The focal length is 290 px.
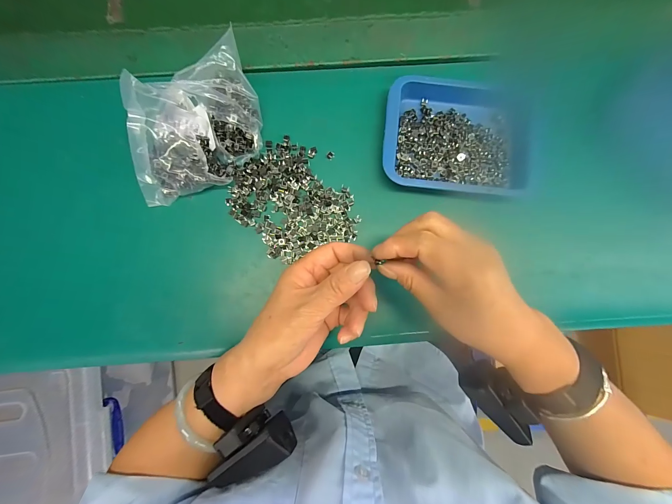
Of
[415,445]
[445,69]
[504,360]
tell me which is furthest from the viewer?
[445,69]

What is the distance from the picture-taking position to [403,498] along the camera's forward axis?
0.672 feet

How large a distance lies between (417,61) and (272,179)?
0.682ft

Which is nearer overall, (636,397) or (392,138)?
(392,138)

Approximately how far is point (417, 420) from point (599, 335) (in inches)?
36.47

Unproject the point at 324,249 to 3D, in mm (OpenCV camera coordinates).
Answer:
(-10, -2, 239)

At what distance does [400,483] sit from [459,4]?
491mm

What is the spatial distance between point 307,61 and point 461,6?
0.20 m

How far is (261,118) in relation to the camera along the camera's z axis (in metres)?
0.31

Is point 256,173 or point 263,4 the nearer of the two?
point 256,173

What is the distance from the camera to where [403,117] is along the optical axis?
31.1cm

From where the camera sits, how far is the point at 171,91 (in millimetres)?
251

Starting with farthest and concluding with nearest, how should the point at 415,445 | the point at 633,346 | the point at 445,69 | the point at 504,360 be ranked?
1. the point at 633,346
2. the point at 445,69
3. the point at 415,445
4. the point at 504,360

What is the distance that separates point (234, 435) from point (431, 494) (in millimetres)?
151

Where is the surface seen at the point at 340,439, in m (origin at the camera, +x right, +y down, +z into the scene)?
(0.004, 0.154, 0.237)

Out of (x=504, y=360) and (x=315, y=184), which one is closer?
(x=504, y=360)

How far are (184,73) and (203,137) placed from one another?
57 mm

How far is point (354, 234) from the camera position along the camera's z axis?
300 mm

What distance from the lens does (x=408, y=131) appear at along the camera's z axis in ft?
1.01

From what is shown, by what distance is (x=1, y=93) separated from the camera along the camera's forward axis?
0.39 m

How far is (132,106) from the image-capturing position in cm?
24.6

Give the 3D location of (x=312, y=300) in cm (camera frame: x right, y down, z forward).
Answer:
(-1.8, 3.6, 21.5)

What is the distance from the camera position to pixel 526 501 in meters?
0.21
